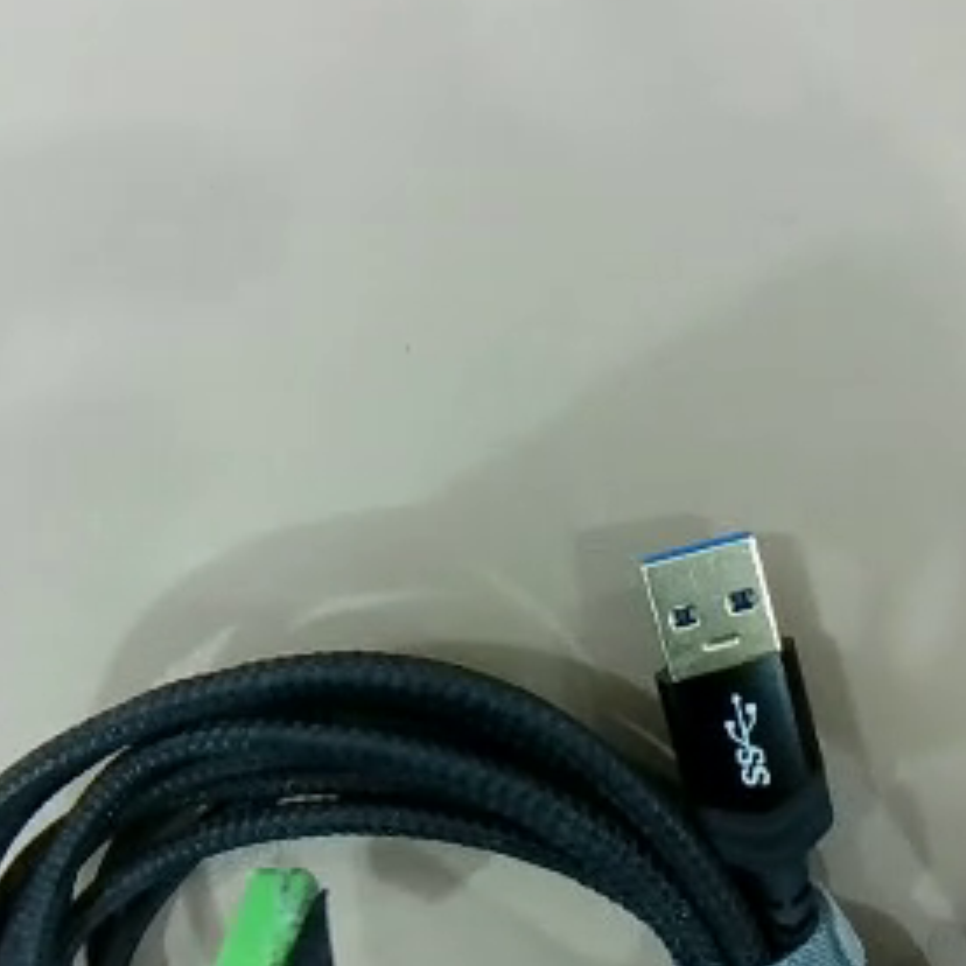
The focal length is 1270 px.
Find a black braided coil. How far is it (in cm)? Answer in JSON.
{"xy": [390, 775], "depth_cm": 13.4}
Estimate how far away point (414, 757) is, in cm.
13.0
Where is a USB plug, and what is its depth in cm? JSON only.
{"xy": [719, 624], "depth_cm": 12.7}
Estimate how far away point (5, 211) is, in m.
0.134
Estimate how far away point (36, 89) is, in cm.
12.8
